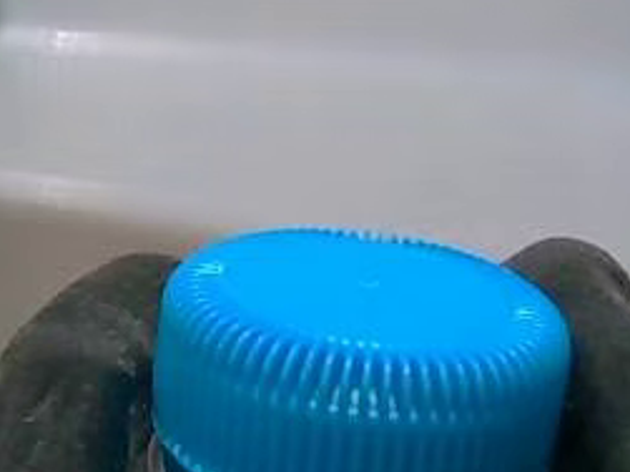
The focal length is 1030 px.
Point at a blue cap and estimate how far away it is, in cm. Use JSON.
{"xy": [362, 387], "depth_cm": 6.4}
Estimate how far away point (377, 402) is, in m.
0.064
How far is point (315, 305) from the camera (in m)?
0.072
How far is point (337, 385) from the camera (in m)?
0.065
